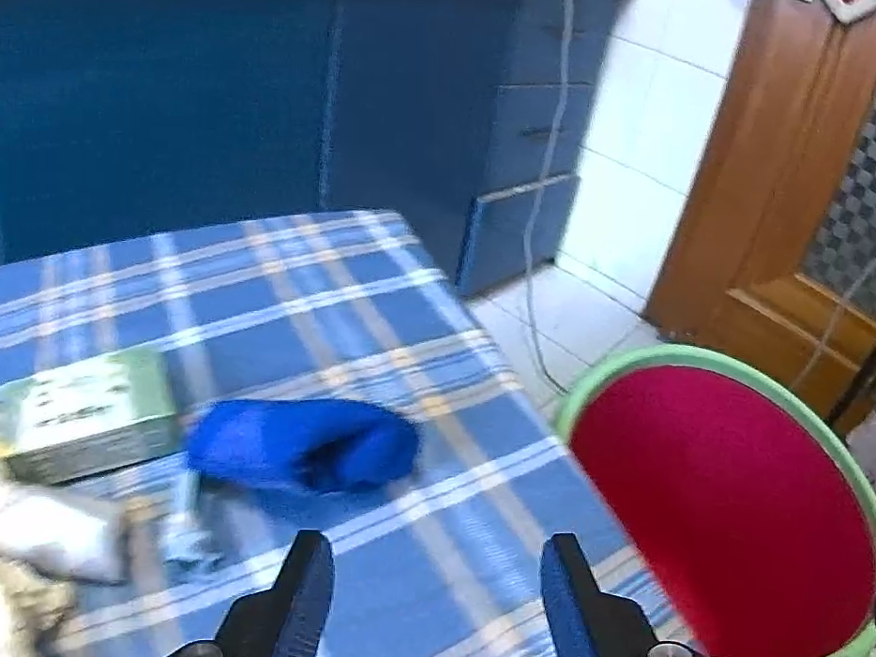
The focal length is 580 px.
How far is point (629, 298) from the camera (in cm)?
142.3
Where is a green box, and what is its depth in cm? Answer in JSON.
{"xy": [103, 412], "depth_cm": 22.0}
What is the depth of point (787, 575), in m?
0.379
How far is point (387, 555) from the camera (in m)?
0.226
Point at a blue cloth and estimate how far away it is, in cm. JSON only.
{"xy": [326, 447], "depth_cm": 21.1}
